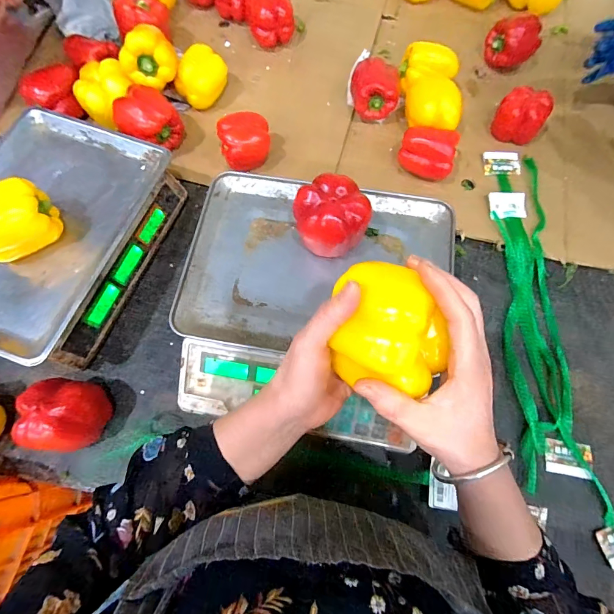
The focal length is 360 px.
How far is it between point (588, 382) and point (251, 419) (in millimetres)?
514

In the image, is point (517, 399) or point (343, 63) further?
point (343, 63)

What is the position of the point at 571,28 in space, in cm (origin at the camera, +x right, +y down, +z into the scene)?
(52.3, -55.0, 70.4)

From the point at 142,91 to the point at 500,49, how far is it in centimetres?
62.2

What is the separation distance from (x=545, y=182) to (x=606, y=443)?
16.67 inches

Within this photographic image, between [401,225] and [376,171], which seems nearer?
[401,225]

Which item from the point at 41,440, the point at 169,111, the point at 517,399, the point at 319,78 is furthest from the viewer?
the point at 319,78

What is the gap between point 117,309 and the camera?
534 millimetres

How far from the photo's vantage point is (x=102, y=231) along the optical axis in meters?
0.490

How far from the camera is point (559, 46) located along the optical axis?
695 mm

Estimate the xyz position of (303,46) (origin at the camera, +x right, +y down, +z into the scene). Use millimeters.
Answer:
(-8, -515, 705)

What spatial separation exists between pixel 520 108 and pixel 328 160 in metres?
0.319

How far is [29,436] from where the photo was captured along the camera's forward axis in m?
0.407

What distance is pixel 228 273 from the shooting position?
18.40 inches

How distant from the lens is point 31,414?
0.415 m

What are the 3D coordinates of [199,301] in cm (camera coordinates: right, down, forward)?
(-13.6, -0.7, 45.0)

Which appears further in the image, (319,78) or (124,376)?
(319,78)

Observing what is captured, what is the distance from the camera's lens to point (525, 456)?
479 mm

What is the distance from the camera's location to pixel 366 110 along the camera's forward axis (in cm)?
62.5

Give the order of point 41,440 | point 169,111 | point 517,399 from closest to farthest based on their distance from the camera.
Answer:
point 41,440, point 517,399, point 169,111

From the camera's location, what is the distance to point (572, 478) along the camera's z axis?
1.534ft

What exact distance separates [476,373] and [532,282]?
0.402 m

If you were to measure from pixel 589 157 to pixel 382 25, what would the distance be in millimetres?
463
